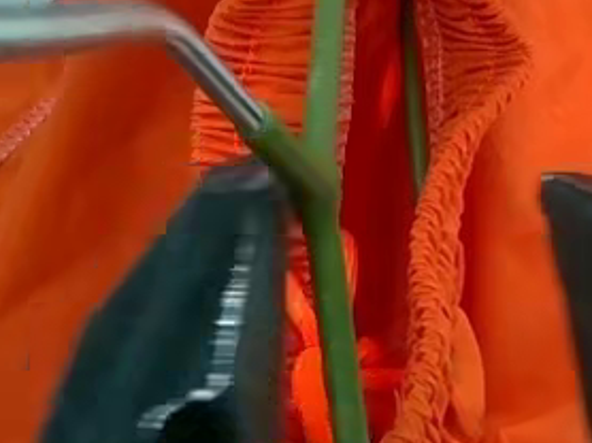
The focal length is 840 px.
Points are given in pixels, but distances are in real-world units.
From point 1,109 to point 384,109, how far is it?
0.13 meters

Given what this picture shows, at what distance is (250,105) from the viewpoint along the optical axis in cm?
9.6

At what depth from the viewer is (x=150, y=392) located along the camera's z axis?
0.210 feet

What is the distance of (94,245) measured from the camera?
7.86 inches

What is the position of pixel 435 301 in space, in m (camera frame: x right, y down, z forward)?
(0.024, 0.014, 0.145)

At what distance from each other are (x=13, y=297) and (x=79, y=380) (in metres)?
0.14

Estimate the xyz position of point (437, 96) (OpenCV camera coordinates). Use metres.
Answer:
(0.026, -0.023, 0.152)

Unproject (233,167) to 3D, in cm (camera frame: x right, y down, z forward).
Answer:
(-0.6, -0.6, 8.8)

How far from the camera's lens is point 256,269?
74 mm

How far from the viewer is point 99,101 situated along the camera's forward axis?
201 mm

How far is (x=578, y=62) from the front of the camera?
198mm

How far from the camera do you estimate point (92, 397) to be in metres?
0.06

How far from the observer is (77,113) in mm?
202

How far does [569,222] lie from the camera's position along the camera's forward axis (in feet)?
0.29
